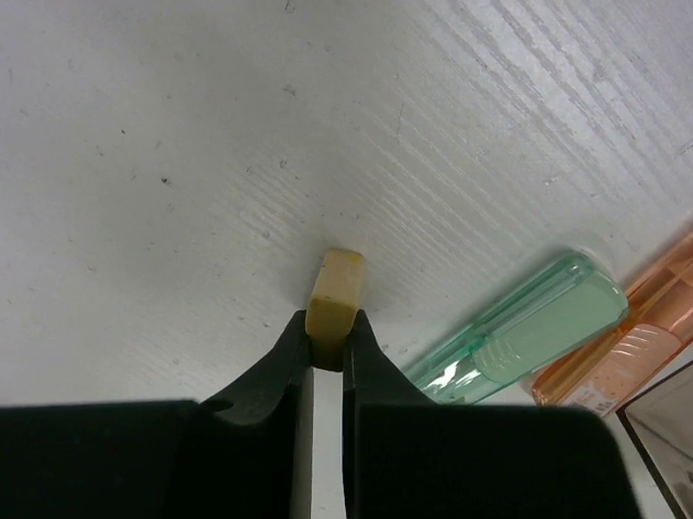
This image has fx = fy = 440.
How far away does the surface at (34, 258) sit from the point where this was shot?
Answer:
0.150 meters
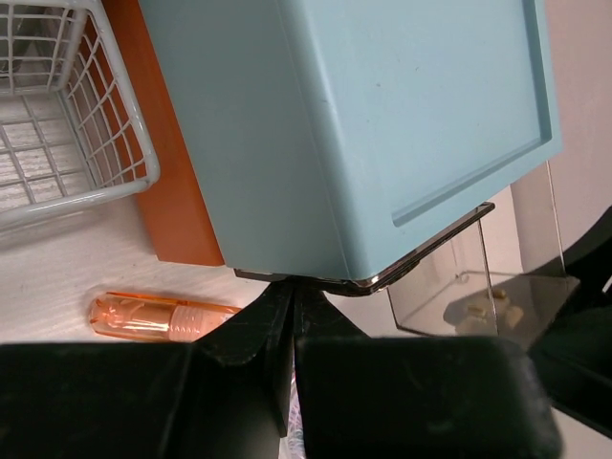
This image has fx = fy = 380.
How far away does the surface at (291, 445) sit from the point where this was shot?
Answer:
0.257 meters
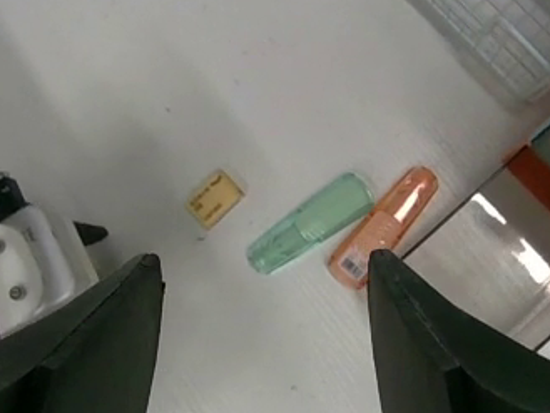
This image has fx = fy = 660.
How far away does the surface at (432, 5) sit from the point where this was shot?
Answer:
0.415 meters
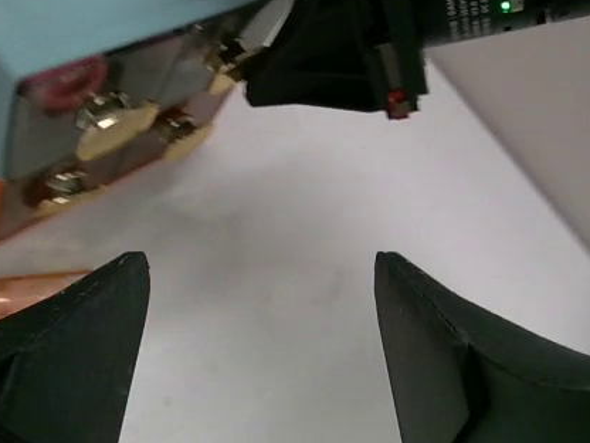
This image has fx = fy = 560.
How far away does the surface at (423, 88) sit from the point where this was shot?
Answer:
0.257 meters
